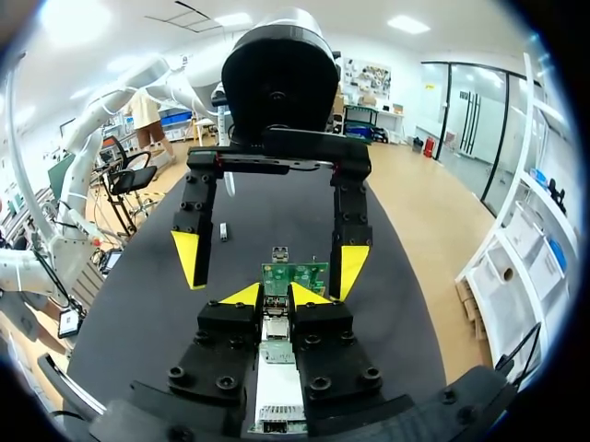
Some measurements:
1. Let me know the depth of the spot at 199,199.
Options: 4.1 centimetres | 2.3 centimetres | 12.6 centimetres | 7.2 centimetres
12.6 centimetres
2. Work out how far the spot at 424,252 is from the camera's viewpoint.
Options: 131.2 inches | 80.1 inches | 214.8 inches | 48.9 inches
48.9 inches
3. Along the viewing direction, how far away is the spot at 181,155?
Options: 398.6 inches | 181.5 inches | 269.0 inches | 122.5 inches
122.5 inches
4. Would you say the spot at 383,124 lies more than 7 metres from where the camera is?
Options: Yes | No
No
